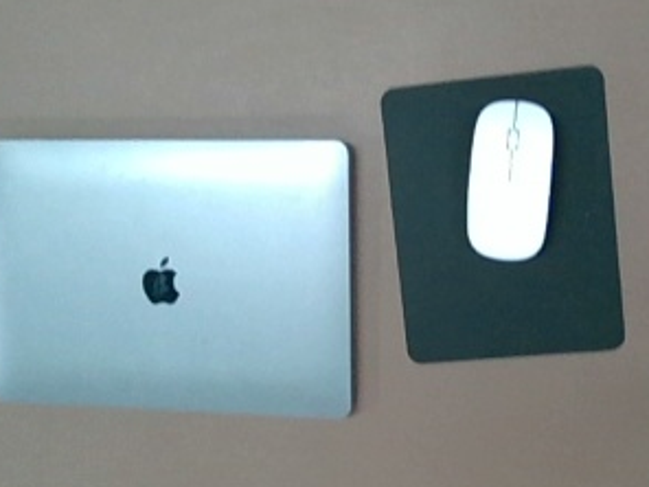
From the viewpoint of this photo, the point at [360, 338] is 65 cm away.
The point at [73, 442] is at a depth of 73 cm.
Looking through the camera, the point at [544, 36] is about 60 cm away.
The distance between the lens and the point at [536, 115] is 59 cm.
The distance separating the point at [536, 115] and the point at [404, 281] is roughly 16 cm.
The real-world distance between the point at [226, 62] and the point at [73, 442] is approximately 33 cm.
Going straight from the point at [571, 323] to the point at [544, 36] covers 21 cm.
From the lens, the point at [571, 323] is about 61 cm away.
